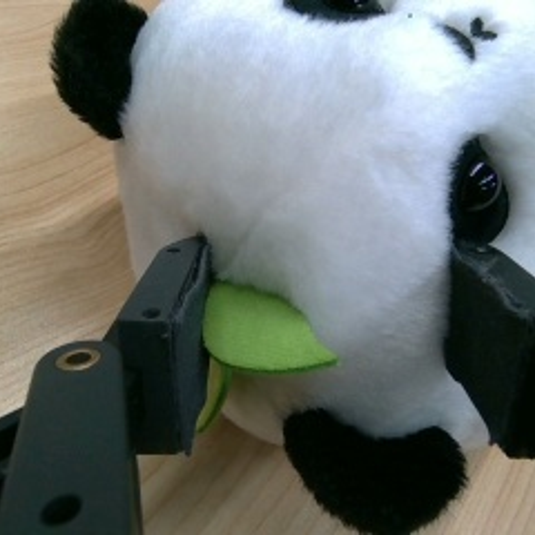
Sweeping the panda plush toy at (x=351, y=134) closer to the black ear at (x=96, y=32): fingers go on which side of the panda plush toy at (x=351, y=134), right or left, in the camera view?
=> Right.
If the image's left-right axis were kept as is, which side of the black ear at (x=96, y=32) would the panda plush toy at (x=351, y=134) be on: left or right?
=> Right.
In image coordinates where y increases downward, which object has the bigger y value: the black ear at (x=96, y=32) or the panda plush toy at (x=351, y=134)?
=> The panda plush toy.
